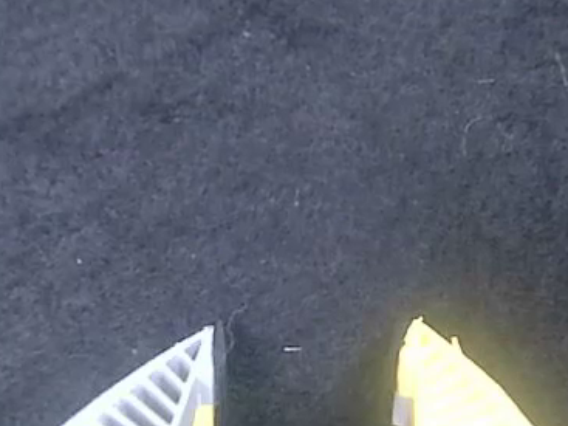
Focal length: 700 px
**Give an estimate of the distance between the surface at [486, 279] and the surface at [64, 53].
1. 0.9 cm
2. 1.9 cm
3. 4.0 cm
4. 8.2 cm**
4.

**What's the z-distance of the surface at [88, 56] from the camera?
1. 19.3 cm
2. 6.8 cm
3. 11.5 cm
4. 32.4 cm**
3.

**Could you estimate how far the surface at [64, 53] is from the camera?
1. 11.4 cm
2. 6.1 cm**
1.

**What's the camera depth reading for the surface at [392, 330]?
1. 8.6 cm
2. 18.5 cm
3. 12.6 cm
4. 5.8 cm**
3.

